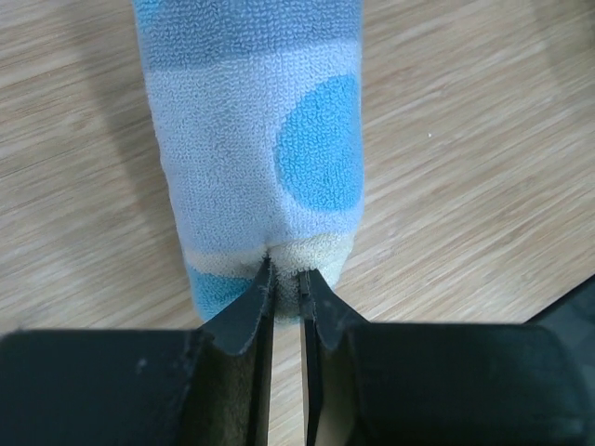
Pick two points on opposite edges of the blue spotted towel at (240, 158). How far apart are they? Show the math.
True size: about 6.8 cm
Opposite edges: (161, 159), (362, 158)
Size in pixels = sqrt((362 - 161)^2 + (159 - 158)^2) = 201 px
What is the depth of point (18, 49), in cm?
13.5
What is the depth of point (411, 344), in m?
0.03
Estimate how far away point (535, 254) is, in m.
0.24
